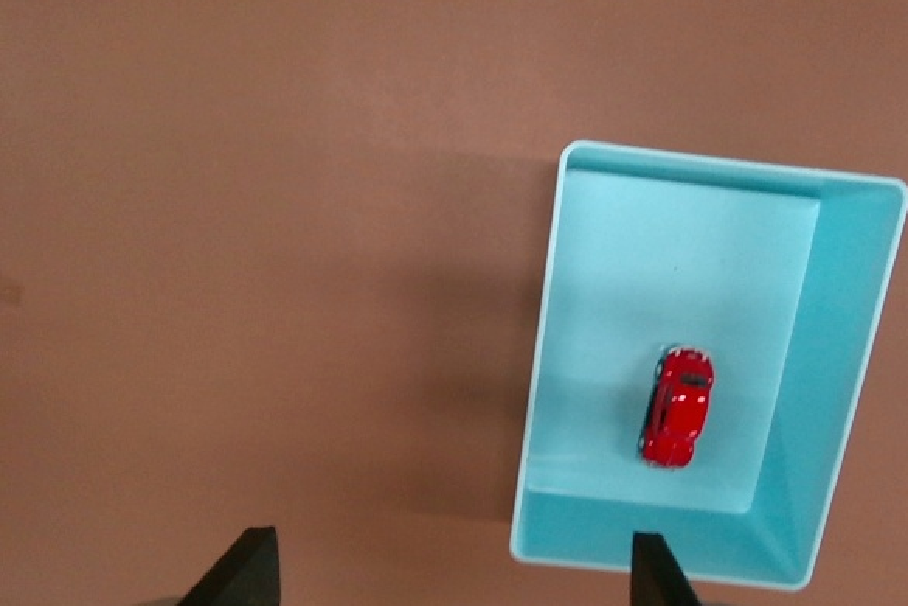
How far does the toy at [685, 372] sit to either side of the jaws (inches)? right: 6.7 in
How far past the fingertips, in the pointing direction, is the toy at [685, 372] (inches)? 13.6 in
